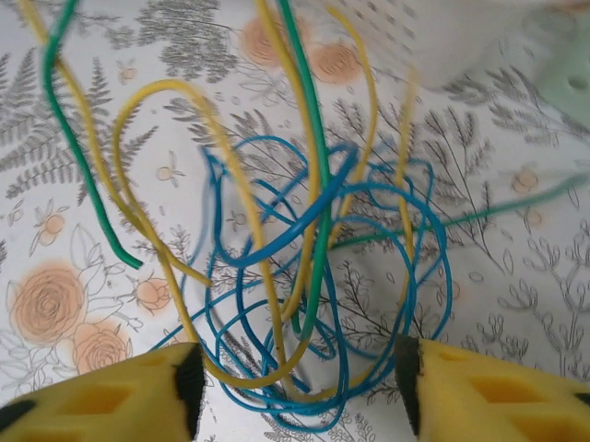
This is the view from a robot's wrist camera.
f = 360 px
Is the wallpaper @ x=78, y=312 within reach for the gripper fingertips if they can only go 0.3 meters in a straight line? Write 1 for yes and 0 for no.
1

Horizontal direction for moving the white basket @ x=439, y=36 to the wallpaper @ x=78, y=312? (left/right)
left

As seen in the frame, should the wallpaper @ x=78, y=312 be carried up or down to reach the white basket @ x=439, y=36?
up

